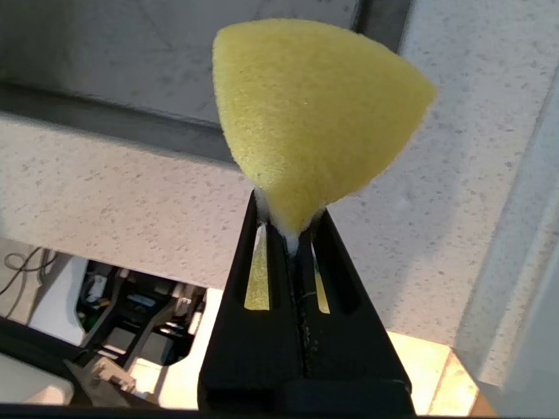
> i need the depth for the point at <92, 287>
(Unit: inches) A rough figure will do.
41
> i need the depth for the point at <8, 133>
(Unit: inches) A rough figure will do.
12
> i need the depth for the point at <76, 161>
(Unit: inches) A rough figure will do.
12
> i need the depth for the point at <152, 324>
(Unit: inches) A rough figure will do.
38
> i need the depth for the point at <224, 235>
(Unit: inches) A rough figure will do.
12
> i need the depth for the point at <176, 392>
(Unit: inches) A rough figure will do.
43
